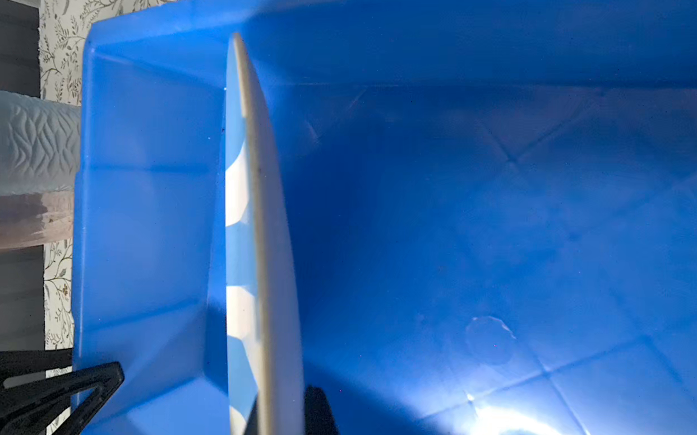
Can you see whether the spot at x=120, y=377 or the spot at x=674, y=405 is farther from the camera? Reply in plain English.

The farther one is the spot at x=120, y=377.

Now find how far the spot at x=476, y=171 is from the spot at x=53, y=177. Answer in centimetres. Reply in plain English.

Looks like 31.1cm.

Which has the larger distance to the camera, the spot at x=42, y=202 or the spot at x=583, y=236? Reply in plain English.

The spot at x=42, y=202, by depth.

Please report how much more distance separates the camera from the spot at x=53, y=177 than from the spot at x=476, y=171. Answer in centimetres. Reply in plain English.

10.1cm.

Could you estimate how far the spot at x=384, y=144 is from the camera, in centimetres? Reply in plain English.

I'd say 19.4cm.

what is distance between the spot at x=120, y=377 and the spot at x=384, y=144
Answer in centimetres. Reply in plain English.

Just about 21.5cm.

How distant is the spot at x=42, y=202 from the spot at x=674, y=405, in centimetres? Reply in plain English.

Best guess: 46.2cm.

